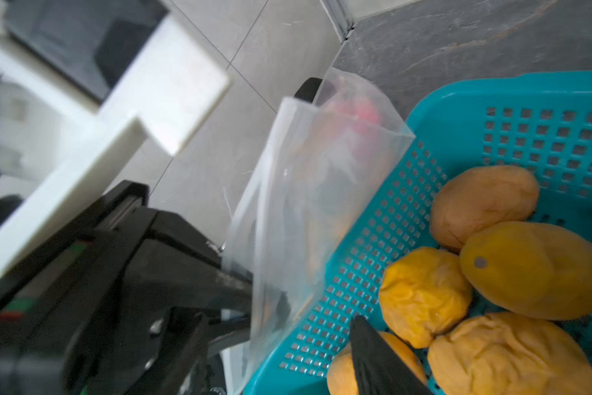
### Is the teal basket at pixel (533, 121) to be moved right or left in the image to line up with the gripper, which stays still?
left

### Express, in the camera's frame, the shift needed to bring the teal basket at pixel (533, 121) to the location of the potato at pixel (491, 195): left/right, up/down, forward/back. In meters, please.
left 0.011, then down 0.052, then forward 0.021

